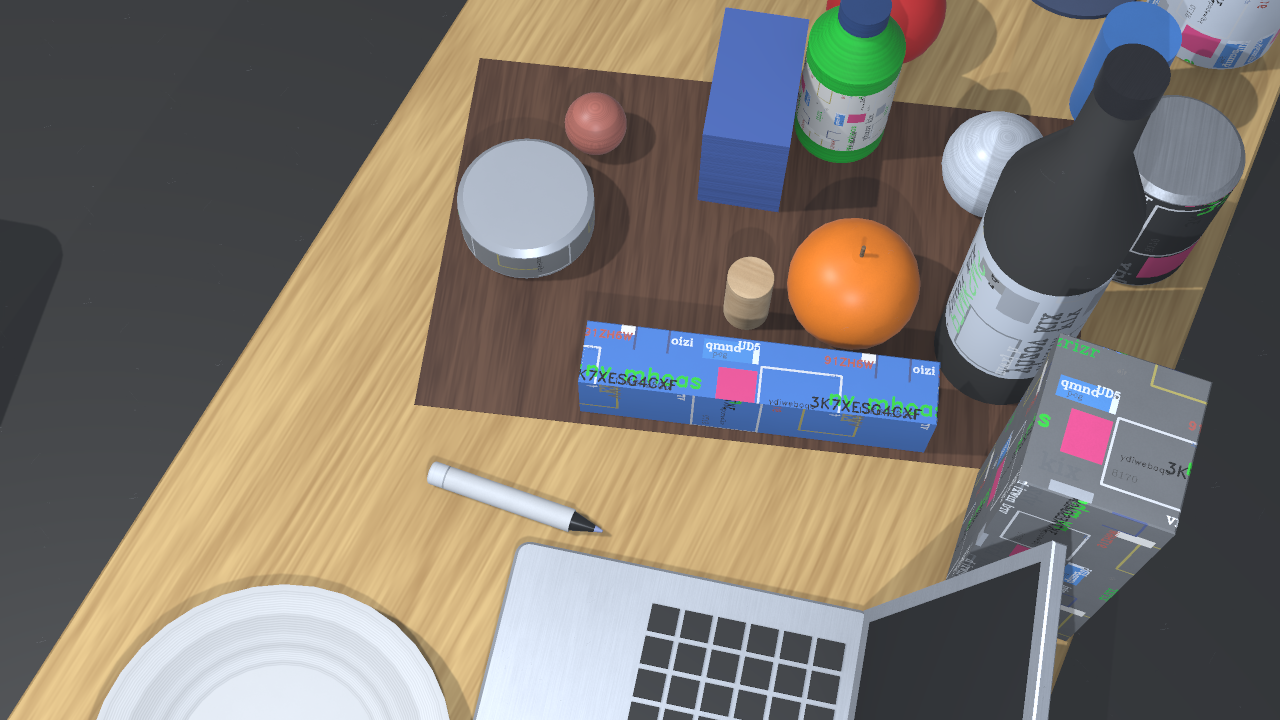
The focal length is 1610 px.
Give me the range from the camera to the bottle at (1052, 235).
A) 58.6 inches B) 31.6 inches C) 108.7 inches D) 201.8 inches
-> B
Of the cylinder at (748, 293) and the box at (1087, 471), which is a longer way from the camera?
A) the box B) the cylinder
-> B
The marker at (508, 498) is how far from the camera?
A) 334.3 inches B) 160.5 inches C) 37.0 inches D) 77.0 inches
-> C
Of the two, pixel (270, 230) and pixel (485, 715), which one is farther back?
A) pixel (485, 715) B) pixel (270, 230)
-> B
